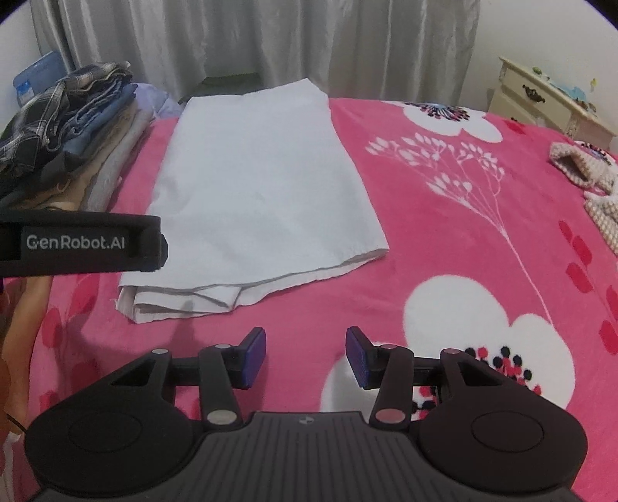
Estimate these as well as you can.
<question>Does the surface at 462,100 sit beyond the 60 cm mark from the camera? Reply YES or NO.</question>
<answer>YES.</answer>
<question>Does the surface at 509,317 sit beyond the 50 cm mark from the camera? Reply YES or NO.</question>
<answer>NO.</answer>
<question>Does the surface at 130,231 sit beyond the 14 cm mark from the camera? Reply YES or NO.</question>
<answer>NO.</answer>
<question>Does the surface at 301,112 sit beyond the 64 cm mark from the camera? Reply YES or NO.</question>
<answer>NO.</answer>
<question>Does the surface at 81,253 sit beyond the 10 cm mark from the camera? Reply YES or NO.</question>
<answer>NO.</answer>
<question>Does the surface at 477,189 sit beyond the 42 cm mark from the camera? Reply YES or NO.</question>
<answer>NO.</answer>
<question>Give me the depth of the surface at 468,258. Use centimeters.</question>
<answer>About 24.6 cm.</answer>
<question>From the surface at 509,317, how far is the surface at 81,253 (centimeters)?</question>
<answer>About 29.1 cm.</answer>
